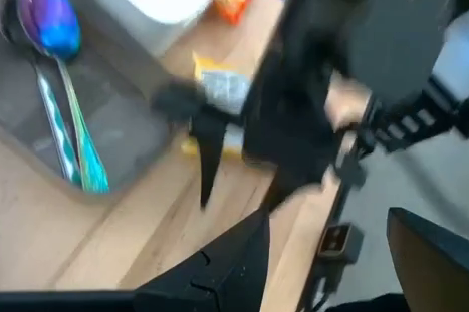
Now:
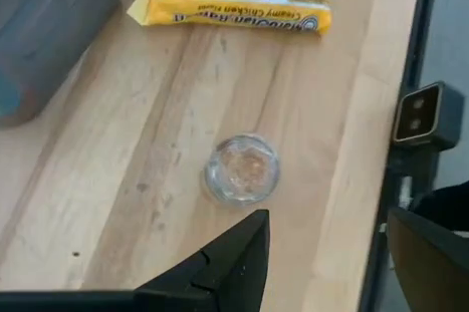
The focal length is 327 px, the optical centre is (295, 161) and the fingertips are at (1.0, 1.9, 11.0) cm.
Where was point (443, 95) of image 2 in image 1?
[351, 232]
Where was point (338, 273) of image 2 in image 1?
out of view
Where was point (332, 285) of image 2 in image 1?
out of view
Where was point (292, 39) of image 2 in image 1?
[267, 175]
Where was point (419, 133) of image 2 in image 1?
[334, 251]
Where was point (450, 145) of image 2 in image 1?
[351, 263]
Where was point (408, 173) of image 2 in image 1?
[323, 277]
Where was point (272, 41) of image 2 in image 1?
[255, 174]
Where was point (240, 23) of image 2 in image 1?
[238, 161]
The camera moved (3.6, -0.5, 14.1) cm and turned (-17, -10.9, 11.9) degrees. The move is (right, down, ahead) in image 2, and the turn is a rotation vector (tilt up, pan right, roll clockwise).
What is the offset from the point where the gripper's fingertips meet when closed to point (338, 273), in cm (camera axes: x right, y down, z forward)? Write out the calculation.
Same point in image 1: out of view, so can't triangulate
Depth ≈ 24.3 cm
Right of the camera = (x - centre x) * depth / focal length = (338 - 295) * 24.3 / 327 = 3.2 cm
Down from the camera = (y - centre y) * depth / focal length = (273 - 161) * 24.3 / 327 = 8.3 cm
From the fingertips = (right, down, depth) - fingertips = (3.2, 8.3, 24.3) - (1.0, 1.9, 11.0) = (2.2, 6.4, 13.3) cm
Would closing now pinch that exact spot? no
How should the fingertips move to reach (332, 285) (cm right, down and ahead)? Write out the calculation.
Same point in image 1: out of view, so can't triangulate
Depth ≈ 24.0 cm
Right of the camera = (x - centre x) * depth / focal length = (332 - 295) * 24.0 / 327 = 2.7 cm
Down from the camera = (y - centre y) * depth / focal length = (285 - 161) * 24.0 / 327 = 9.1 cm
From the fingertips = (right, down, depth) - fingertips = (2.7, 9.1, 24.0) - (1.0, 1.9, 11.0) = (1.7, 7.2, 13.0) cm
Would closing now pinch that exact spot? no
